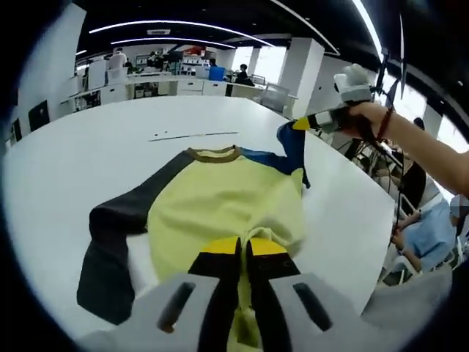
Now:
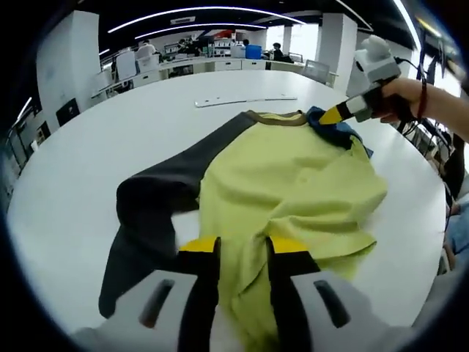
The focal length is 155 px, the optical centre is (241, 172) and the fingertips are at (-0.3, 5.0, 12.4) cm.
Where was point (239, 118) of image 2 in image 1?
[180, 157]
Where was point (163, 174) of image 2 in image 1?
[121, 206]
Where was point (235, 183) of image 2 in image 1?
[177, 214]
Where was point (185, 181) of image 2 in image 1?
[137, 212]
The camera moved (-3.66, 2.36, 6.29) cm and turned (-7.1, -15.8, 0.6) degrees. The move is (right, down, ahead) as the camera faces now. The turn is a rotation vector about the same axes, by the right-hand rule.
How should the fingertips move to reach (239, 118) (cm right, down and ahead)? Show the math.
In image 1: (180, 157)
Lens distortion: small
Corrected for the turn = (180, 157) rotated by (7.1, 15.8, -0.6) degrees = (225, 139)
Disparity in y = 139 - 118 = 21 px
Pixels from centre = 139 - 172 = -33 px
Depth = (focal length * move down - pixels from centre * move ahead) / disparity = (155 * 2.36 - (-33) * 6.29) / 21 = (365.8 - (-207.57)) / 21 = 573.37 / 21 = 27.3 cm
Right of the camera ≈ -0.3 cm
Down from the camera ≈ -10.0 cm
Offset = (right, down, depth) - fingertips = (-0.3, -10.0, 27.3) - (-0.3, 5.0, 12.4) = (0.0, -15.0, 14.9) cm
Would the fingertips close on that exact spot? no
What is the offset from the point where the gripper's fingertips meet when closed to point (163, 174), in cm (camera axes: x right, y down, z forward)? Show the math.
In image 1: (121, 206)
Lens distortion: too large to triangulate
Depth ≈ 14.9 cm
Right of the camera ≈ -8.2 cm
Down from the camera ≈ 0.2 cm
Offset = (right, down, depth) - fingertips = (-8.2, 0.2, 14.9) - (-0.3, 5.0, 12.4) = (-7.9, -4.8, 2.5) cm
Would the fingertips close on that exact spot? no
